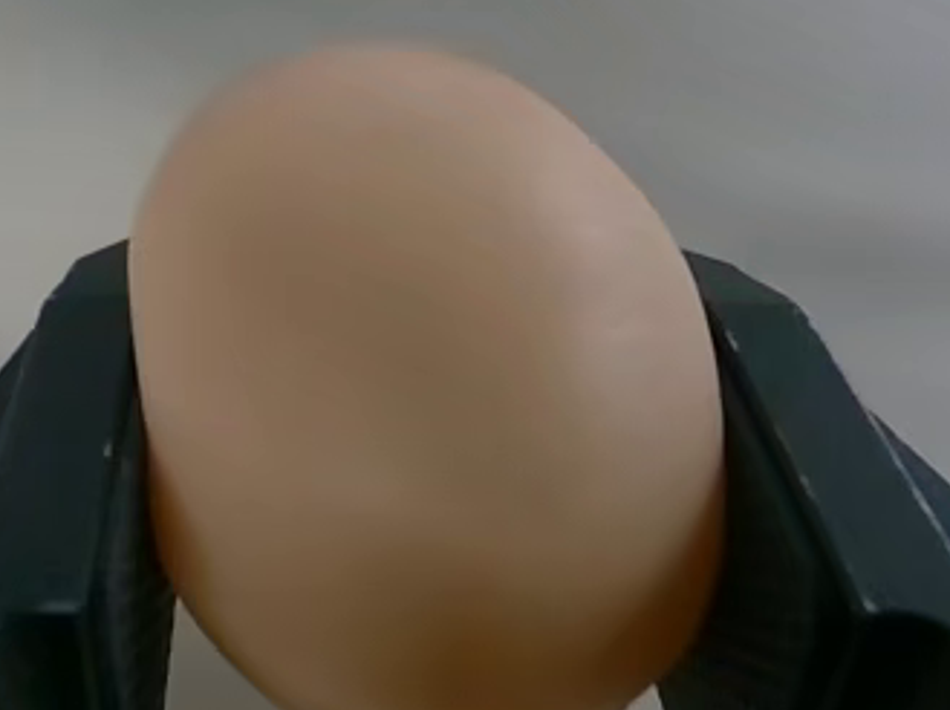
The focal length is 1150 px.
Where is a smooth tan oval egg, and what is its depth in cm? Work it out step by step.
Position in the image: (425, 402)
Opposite edges: (149, 440), (713, 369)
Size in pixels = √((713 - 149)² + (440 - 369)²) = 568 px
Real size ≈ 3.4 cm
Depth = focal length × real size / size in pixels = 1150 × 3.4 / 568 = 6.9 cm
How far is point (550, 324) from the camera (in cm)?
6.6
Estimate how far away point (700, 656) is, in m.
0.072
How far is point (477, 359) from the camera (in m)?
0.065
